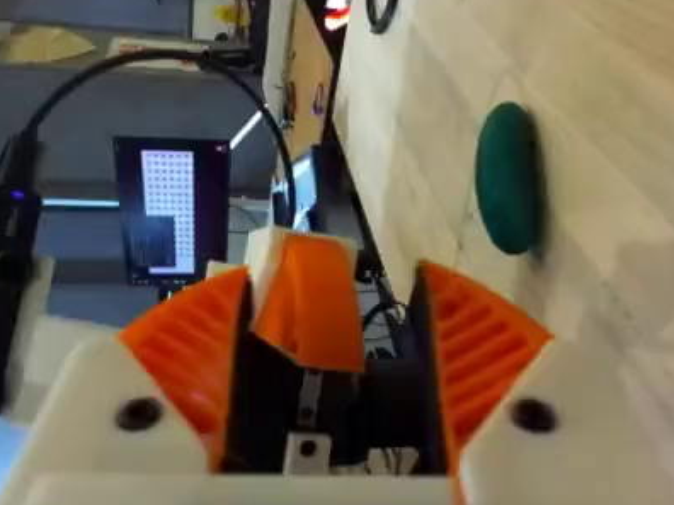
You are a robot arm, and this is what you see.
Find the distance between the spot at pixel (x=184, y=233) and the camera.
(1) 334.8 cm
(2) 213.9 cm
(2)
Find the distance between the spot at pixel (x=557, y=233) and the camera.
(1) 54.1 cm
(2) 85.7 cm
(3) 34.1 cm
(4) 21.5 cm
(3)
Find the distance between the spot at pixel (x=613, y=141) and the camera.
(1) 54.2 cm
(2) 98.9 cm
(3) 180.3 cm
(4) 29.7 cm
(4)
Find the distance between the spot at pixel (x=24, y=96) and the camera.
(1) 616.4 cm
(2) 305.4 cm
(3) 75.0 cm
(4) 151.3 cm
(2)
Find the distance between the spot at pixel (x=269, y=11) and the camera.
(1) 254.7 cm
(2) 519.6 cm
(1)
